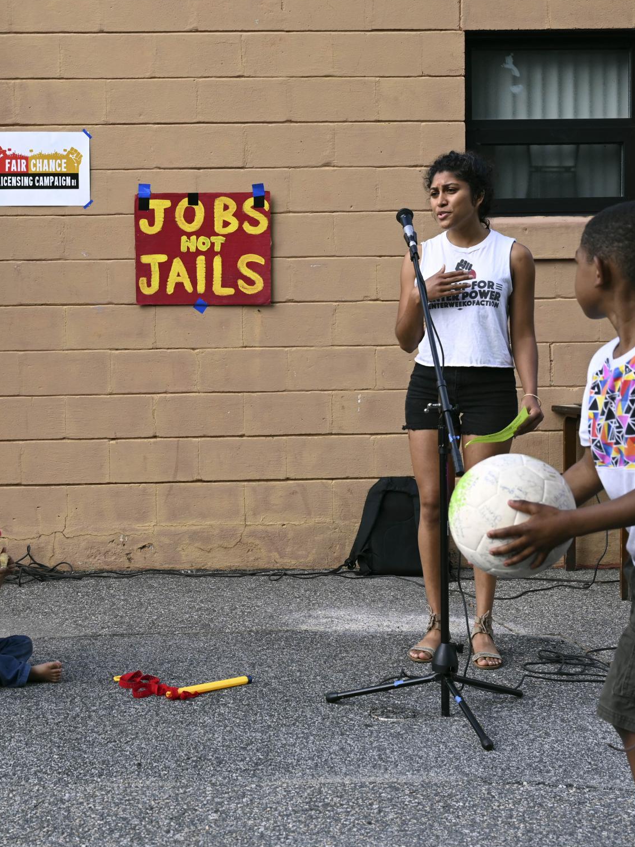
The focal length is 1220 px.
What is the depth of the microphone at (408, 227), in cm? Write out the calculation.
Edge pixels: (403, 208), (409, 247)
Actual span parallel to the image plane ≈ 12.9 cm
Span in the image = √((409 − 403)² + (247 − 208)²) = 39 px
Distance = focal length × actual span / span in the image = 1220 × 12.9 / 39 = 403.5 cm
